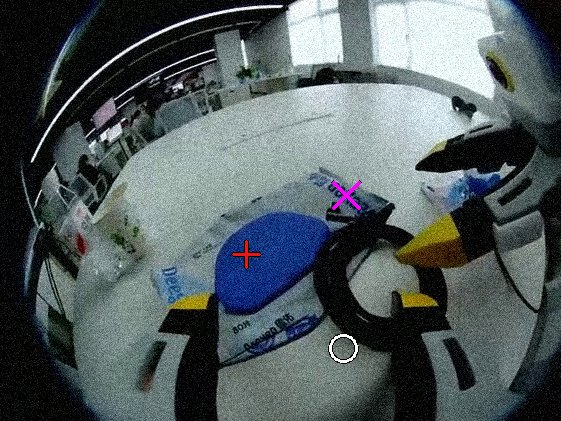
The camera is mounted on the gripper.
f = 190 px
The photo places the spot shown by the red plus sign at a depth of 151 mm.
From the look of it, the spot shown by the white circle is 101 mm from the camera.
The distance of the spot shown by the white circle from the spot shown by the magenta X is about 135 mm.
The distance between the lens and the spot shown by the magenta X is 176 mm.
